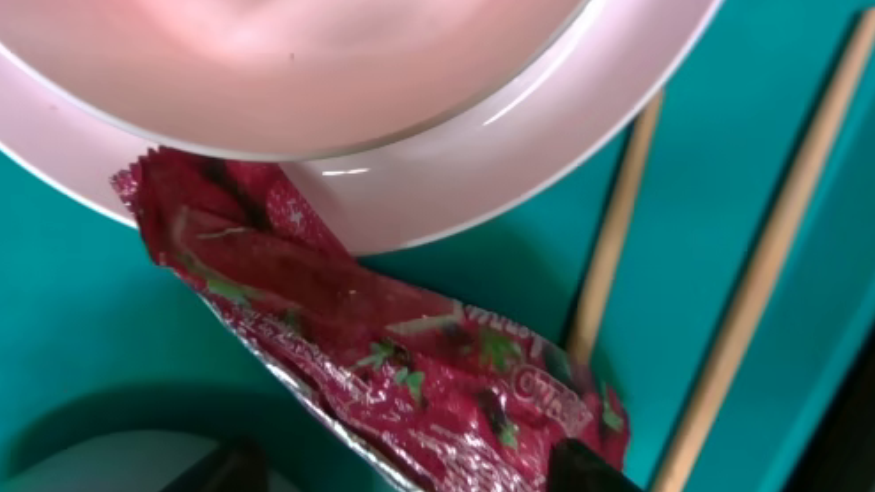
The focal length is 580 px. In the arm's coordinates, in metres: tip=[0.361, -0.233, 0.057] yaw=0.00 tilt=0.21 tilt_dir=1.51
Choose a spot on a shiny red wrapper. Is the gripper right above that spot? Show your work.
Shiny red wrapper: pixel (372, 338)
Spot straight below the gripper: (402, 400)
Error right in the image ≈ -0.006 m
Error up in the image ≈ 0.014 m
Image right, in the arm's axes = (cos(yaw), sin(yaw)) = (cos(0.00), sin(0.00)) = (1.000, 0.000)
Image up, in the arm's axes = (-sin(yaw), cos(yaw)) = (0.000, 1.000)
Move = error right * image right + error up * image up = -0.006 * (1.000, 0.000) + 0.014 * (0.000, 1.000) = (-0.006, 0.014) m
New position = tip + move = (0.361, -0.233) + (-0.006, 0.014) = (0.355, -0.219) m
Length of the move = sqrt((-0.006)^2 + 0.014^2) = 0.015 m
Lined up (within 0.02 m)? 0.015 < 0.02, so yes
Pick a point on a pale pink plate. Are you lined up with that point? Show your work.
Pale pink plate: pixel (319, 62)
Spot straight below the gripper: (402, 400)
Error right in the image ≈ -0.020 m
Error up in the image ≈ 0.067 m
Image right, in the arm's axes = (cos(yaw), sin(yaw)) = (cos(0.00), sin(0.00)) = (1.000, 0.000)
Image up, in the arm's axes = (-sin(yaw), cos(yaw)) = (0.000, 1.000)
Move = error right * image right + error up * image up = -0.020 * (1.000, 0.000) + 0.067 * (0.000, 1.000) = (-0.020, 0.067) m
New position = tip + move = (0.361, -0.233) + (-0.020, 0.067) = (0.341, -0.166) m
Length of the move = sqrt((-0.020)^2 + 0.067^2) = 0.070 m
Lined up (within 0.02 m)? 0.070 >= 0.02, so no
